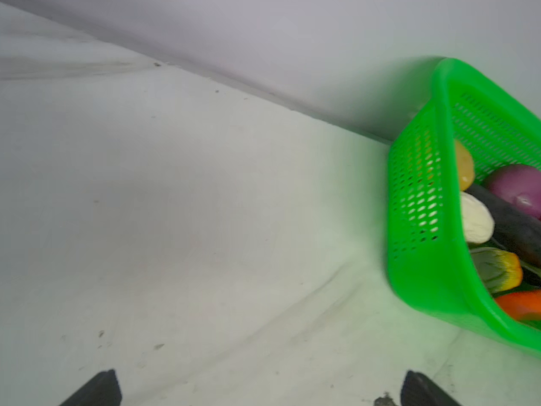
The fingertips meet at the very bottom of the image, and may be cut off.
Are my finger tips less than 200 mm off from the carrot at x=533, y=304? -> no
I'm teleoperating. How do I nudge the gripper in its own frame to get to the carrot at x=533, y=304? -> Go 312 mm right, 133 mm down and 191 mm forward.
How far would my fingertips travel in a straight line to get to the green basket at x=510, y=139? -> 427 mm in a straight line.
